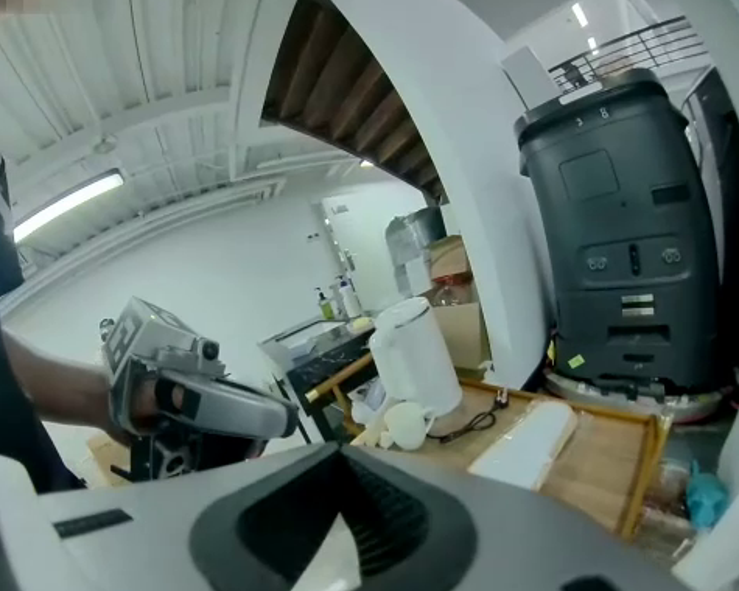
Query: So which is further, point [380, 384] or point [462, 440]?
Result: Farther: point [380, 384]
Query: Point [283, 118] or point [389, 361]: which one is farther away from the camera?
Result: Point [283, 118] is the farther one.
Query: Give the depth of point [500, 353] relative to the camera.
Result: Close to 32.6 inches.
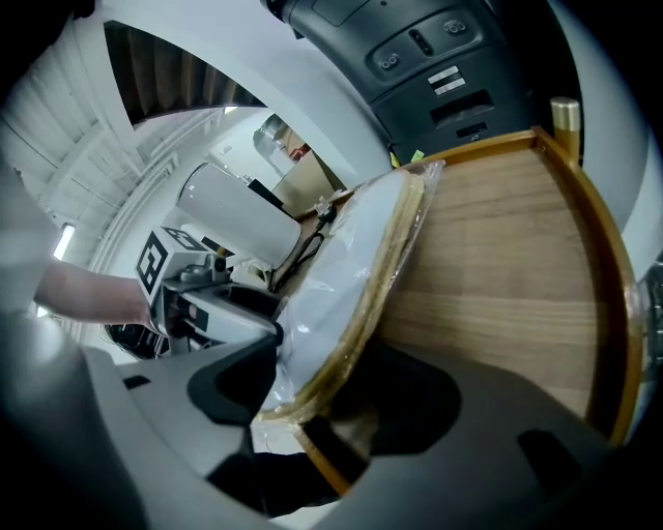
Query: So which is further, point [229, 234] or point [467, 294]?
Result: Farther: point [229, 234]
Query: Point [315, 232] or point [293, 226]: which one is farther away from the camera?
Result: Point [293, 226] is the farther one.
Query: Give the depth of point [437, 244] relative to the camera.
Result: Close to 4.1 inches.
